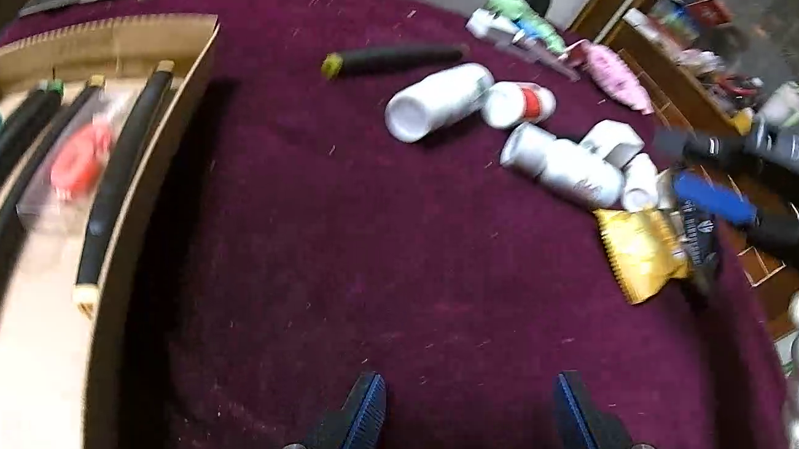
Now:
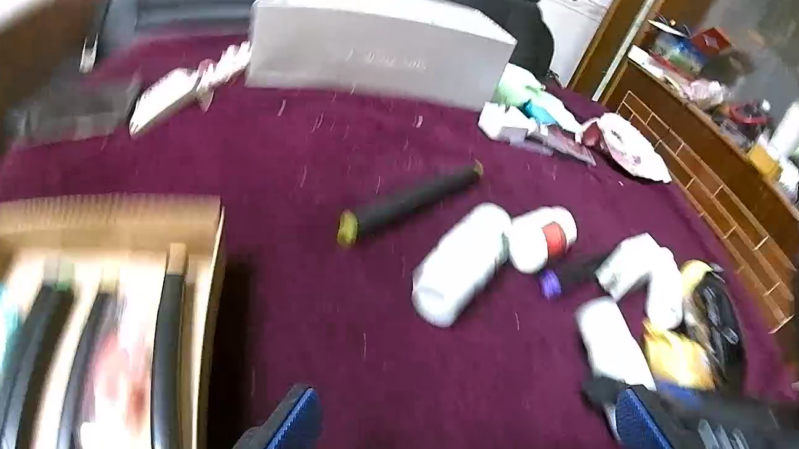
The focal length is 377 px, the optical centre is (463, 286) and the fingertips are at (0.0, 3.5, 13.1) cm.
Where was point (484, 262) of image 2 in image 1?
[462, 91]
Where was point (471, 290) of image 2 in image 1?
[445, 113]
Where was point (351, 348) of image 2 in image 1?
[319, 147]
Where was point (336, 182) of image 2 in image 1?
[326, 38]
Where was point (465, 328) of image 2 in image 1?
[432, 153]
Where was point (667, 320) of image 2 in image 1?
[642, 202]
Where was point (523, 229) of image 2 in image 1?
[501, 89]
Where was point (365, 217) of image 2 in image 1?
[350, 58]
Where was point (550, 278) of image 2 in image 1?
[523, 130]
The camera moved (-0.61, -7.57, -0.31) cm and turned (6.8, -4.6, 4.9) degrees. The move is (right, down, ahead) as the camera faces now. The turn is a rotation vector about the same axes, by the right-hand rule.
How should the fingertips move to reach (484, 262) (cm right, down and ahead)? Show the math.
Match in image 1: (462, 91)
Lens distortion: too large to triangulate
Depth ~ 22.4 cm
Right of the camera = (x - centre x) * depth / focal length = (484 - 463) * 22.4 / 377 = 1.2 cm
Down from the camera = (y - centre y) * depth / focal length = (262 - 286) * 22.4 / 377 = -1.4 cm
From the fingertips = (right, down, depth) - fingertips = (1.2, -1.4, 22.4) - (0.0, 3.5, 13.1) = (1.2, -4.9, 9.3) cm
Between the fingers? no
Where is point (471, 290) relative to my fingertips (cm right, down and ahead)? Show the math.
Match in image 1: (445, 113)
Lens distortion: too large to triangulate
Depth ~ 21.7 cm
Right of the camera = (x - centre x) * depth / focal length = (471 - 463) * 21.7 / 377 = 0.5 cm
Down from the camera = (y - centre y) * depth / focal length = (290 - 286) * 21.7 / 377 = 0.2 cm
From the fingertips = (right, down, depth) - fingertips = (0.5, 0.2, 21.7) - (0.0, 3.5, 13.1) = (0.5, -3.3, 8.6) cm
Between the fingers? no
